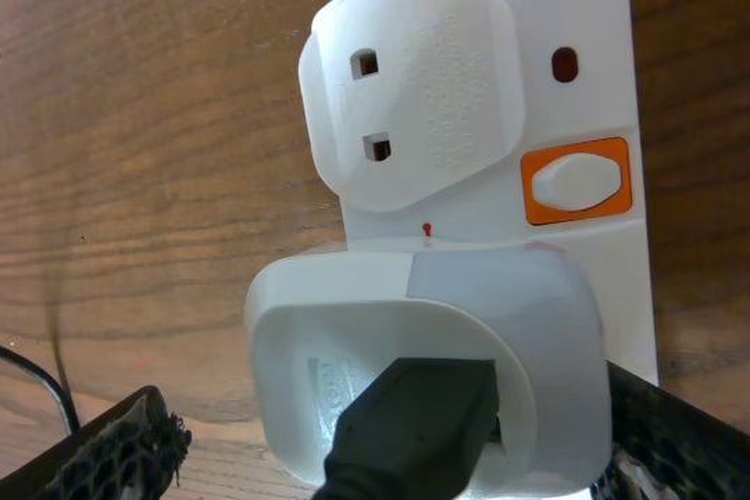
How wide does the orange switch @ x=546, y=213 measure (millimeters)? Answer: approx. 21 millimeters
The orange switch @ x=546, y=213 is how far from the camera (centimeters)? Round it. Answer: approx. 9 centimeters
